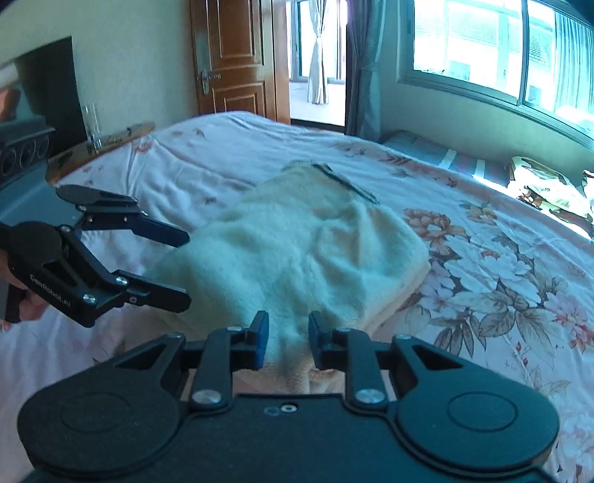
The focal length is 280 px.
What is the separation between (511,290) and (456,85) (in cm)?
183.3

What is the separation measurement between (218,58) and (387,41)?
127.8 centimetres

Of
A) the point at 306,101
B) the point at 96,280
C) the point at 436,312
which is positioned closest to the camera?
the point at 96,280

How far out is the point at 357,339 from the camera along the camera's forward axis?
96 mm

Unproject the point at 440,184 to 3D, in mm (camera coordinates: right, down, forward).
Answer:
(274, -126, 442)

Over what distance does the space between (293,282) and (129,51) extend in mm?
2095

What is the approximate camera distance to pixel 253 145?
60.9 cm

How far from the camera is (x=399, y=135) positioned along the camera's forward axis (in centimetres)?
167.2

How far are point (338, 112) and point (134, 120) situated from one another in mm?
2505

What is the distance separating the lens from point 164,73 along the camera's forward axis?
1571 millimetres

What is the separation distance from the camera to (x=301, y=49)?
131.73 inches

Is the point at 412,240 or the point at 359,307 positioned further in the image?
the point at 412,240

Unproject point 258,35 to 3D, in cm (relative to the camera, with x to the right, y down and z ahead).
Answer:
(-28.1, -187.0, 181.6)

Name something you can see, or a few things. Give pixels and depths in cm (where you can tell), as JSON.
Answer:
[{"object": "bed cover", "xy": [483, 260], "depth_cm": 28.4}, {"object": "wooden door", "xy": [238, 60], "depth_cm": 183.7}, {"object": "glass", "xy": [91, 126]}]

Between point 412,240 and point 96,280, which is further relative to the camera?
point 412,240

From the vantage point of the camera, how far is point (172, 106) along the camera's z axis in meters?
1.755

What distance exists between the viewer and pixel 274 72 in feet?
7.055

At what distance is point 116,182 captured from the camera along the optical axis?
477 millimetres
